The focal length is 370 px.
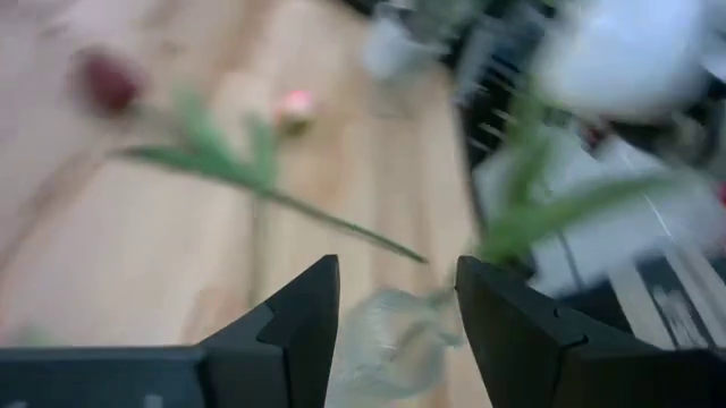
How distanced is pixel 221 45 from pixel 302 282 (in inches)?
15.09

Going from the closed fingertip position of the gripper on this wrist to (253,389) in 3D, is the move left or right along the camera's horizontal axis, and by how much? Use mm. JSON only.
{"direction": "left", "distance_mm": 24}

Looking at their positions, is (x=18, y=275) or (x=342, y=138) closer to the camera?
(x=18, y=275)

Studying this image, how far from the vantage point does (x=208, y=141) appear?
1.034 feet

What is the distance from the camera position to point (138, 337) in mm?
218

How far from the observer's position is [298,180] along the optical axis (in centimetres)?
34.7

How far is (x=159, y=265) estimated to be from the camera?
0.804ft

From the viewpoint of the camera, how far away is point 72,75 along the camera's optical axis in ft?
0.928

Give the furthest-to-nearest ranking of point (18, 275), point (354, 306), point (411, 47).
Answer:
point (411, 47), point (354, 306), point (18, 275)

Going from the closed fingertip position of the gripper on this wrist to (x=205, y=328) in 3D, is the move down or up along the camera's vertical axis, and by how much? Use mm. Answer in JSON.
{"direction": "down", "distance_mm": 60}

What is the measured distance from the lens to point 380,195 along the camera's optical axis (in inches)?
15.45

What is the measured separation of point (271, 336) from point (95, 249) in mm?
230

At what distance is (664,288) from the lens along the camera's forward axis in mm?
578

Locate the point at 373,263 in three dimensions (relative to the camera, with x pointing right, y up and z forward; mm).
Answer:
(7, -52, 340)

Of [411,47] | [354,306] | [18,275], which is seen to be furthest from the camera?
[411,47]

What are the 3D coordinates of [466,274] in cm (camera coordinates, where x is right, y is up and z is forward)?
(2.6, -1.8, 9.6)

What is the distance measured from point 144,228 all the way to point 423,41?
37.9cm

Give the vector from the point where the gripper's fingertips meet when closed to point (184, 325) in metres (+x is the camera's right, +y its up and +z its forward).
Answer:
(-0.127, -0.057, 0.125)

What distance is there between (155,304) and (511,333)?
0.754 feet

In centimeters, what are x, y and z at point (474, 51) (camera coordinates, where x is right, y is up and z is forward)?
(18.0, 25.8, 60.6)

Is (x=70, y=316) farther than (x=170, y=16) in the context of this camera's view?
No

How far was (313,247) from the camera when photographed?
0.316 metres

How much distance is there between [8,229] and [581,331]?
0.945 ft

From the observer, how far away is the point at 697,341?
0.517 meters

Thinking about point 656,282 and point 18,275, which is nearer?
point 18,275

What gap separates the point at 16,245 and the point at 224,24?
304mm

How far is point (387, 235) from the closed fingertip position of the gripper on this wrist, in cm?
25.9
